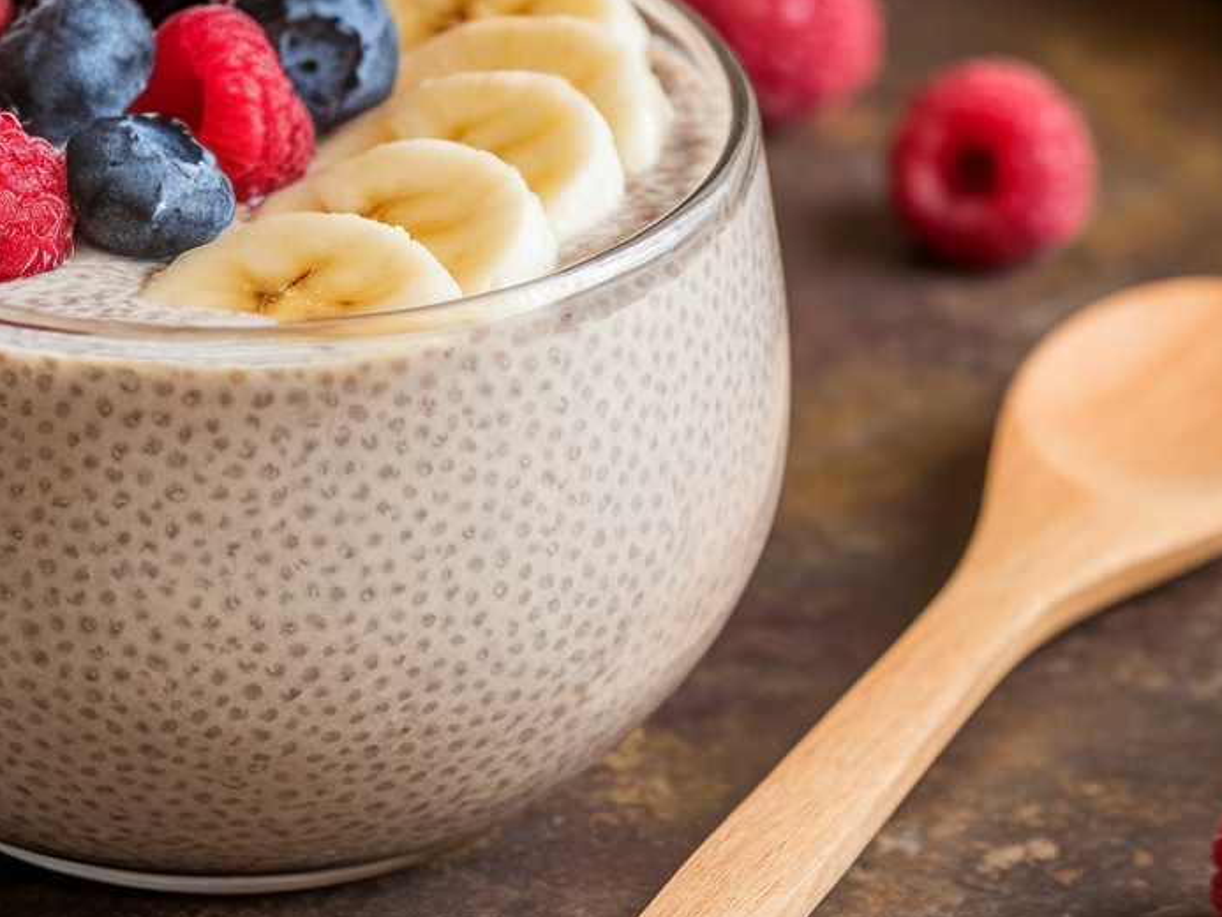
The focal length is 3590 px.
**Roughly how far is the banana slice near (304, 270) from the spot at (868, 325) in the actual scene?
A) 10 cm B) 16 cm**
B) 16 cm

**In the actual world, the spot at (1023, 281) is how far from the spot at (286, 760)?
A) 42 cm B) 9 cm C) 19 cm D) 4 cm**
C) 19 cm

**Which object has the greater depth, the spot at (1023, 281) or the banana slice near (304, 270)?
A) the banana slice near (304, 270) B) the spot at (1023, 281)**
B) the spot at (1023, 281)

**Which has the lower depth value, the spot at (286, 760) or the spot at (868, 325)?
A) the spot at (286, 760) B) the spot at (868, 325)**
A) the spot at (286, 760)

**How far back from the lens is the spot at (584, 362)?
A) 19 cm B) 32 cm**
B) 32 cm

